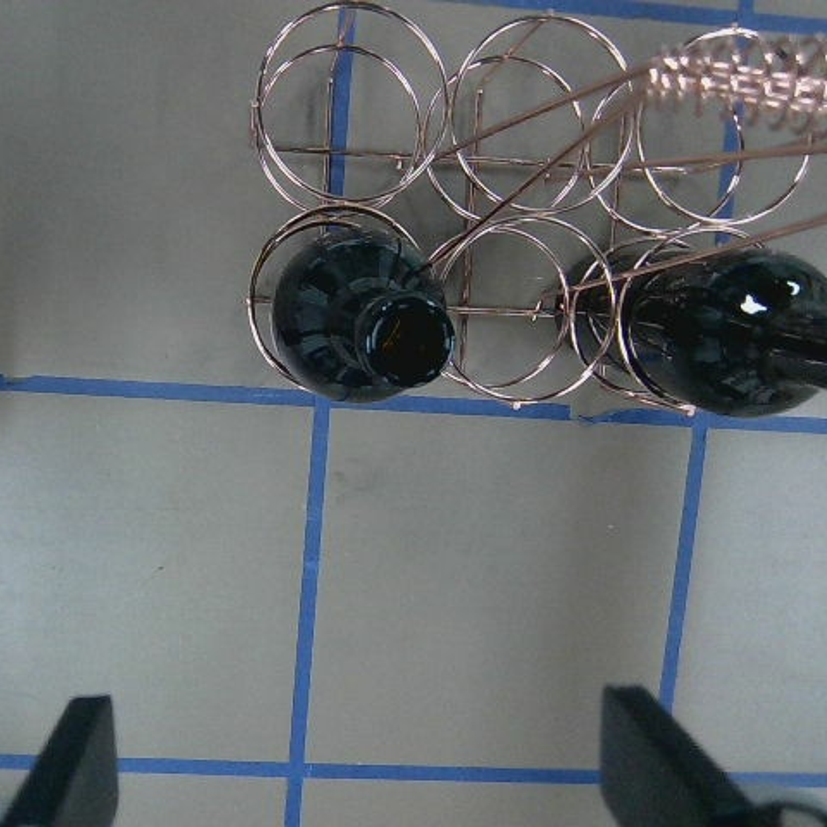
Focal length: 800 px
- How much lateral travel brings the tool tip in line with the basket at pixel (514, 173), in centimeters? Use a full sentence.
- The left-right offset of the basket at pixel (514, 173) with respect to the end effector is 11.8cm right.
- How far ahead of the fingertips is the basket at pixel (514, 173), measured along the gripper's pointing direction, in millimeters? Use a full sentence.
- The basket at pixel (514, 173) lies ahead of the gripper tips, along the gripper axis, by 328mm.
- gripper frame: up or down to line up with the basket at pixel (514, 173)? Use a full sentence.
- In gripper coordinates, pointing straight at the basket at pixel (514, 173) requires the gripper to move up.
